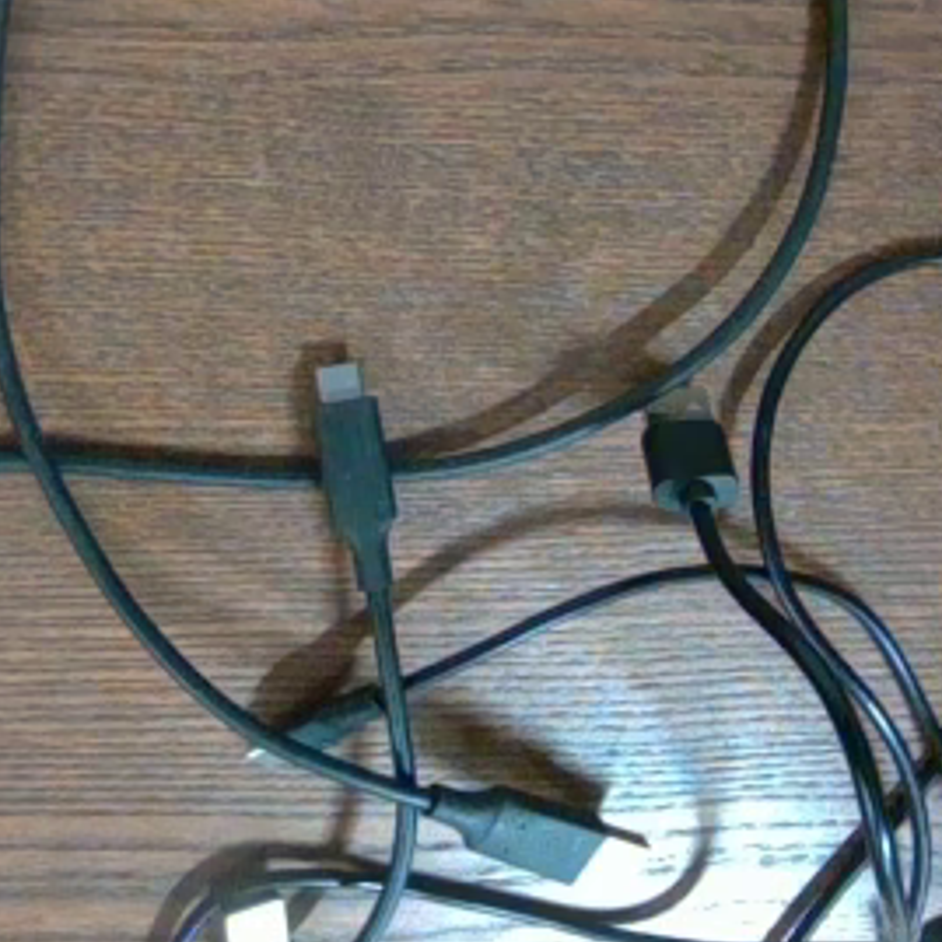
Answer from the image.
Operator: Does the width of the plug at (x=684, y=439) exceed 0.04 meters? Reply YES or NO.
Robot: NO.
